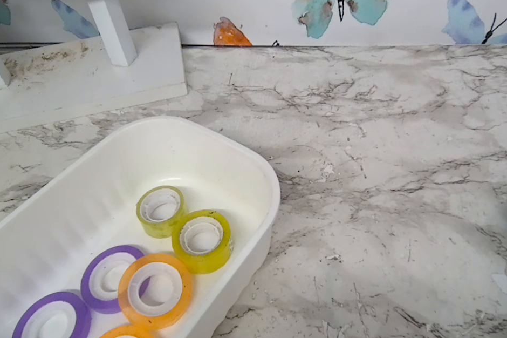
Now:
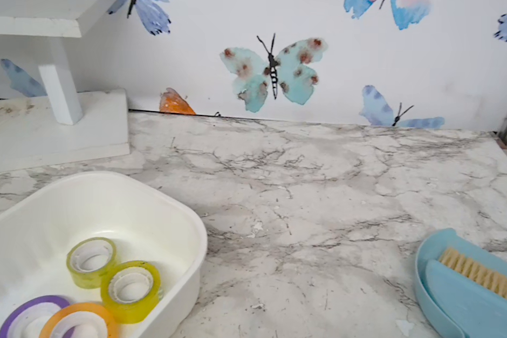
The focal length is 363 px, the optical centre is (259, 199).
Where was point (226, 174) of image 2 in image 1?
[290, 112]
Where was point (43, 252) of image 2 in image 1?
[113, 202]
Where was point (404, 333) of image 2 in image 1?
[503, 290]
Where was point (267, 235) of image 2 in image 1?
[339, 179]
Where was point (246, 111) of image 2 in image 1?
[308, 38]
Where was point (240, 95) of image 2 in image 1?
[301, 19]
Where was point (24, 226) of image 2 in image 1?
[93, 177]
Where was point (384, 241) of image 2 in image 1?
[476, 183]
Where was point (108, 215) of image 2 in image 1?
[172, 162]
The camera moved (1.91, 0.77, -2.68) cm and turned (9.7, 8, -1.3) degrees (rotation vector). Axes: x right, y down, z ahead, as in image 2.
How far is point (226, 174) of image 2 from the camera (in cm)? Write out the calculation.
Match in image 1: (290, 112)
Lens distortion: small, but non-square pixels can throw off triangulation
Estimated depth ≈ 43.8 cm
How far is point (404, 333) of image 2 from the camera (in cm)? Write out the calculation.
Match in image 1: (503, 290)
Lens distortion: small, but non-square pixels can throw off triangulation
Estimated depth ≈ 30.1 cm
